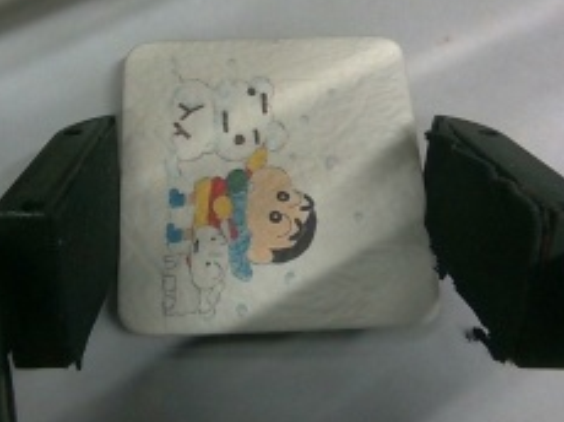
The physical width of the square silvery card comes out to 5 centimeters.
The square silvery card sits 9 centimeters from the camera.
